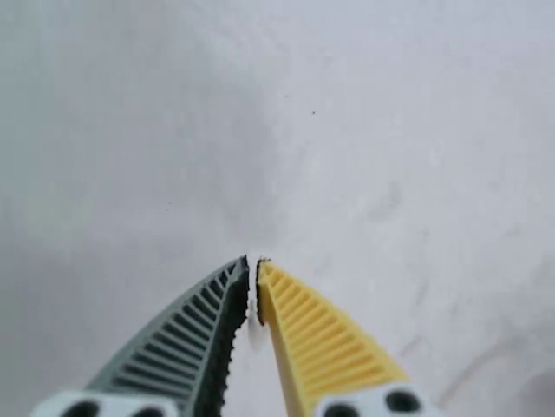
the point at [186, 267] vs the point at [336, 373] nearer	The point at [336, 373].
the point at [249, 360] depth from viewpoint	148 mm.
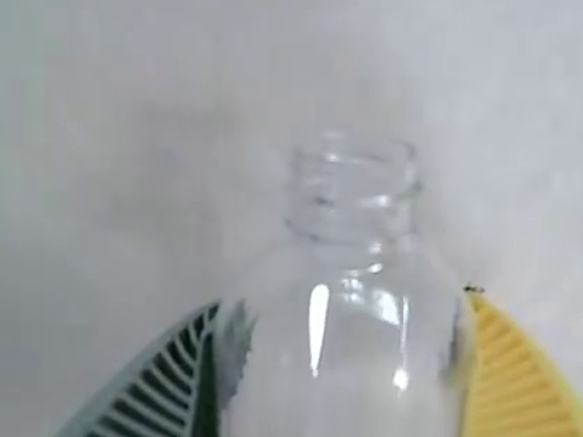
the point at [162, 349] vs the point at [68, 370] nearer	The point at [162, 349].
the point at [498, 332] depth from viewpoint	132 mm.
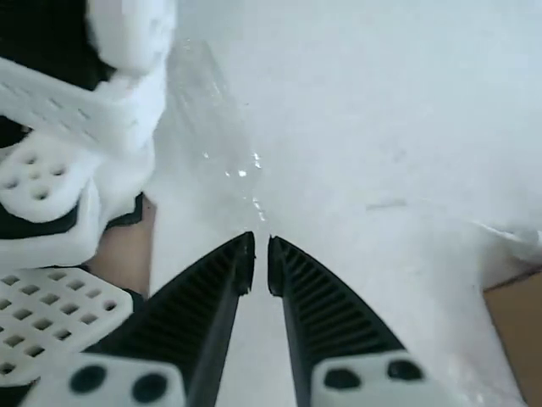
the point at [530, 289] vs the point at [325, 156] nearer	The point at [530, 289].
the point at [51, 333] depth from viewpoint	152 mm.
